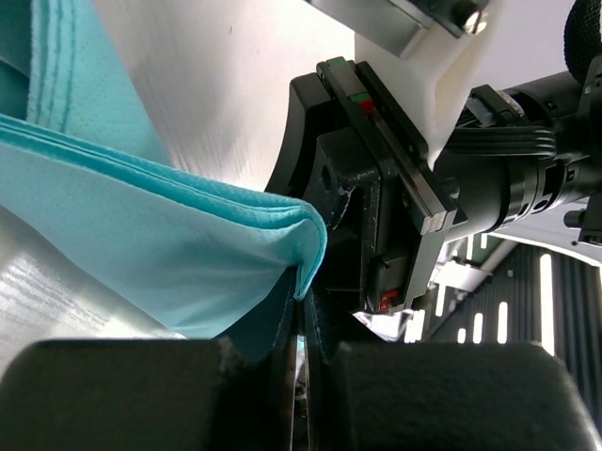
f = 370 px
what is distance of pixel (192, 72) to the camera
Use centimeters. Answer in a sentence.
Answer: The distance between the lens and pixel (192, 72) is 14.6 centimeters.
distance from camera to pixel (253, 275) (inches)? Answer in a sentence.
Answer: The depth of pixel (253, 275) is 5.4 inches.
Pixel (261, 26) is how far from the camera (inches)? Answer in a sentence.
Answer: Pixel (261, 26) appears at a camera distance of 7.6 inches.
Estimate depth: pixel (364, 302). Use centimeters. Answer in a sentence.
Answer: The estimated depth of pixel (364, 302) from the camera is 17.5 centimeters.
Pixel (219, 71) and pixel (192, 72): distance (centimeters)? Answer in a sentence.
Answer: Between pixel (219, 71) and pixel (192, 72), the distance is 2.3 centimeters.
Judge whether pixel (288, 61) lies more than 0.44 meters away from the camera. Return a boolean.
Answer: false
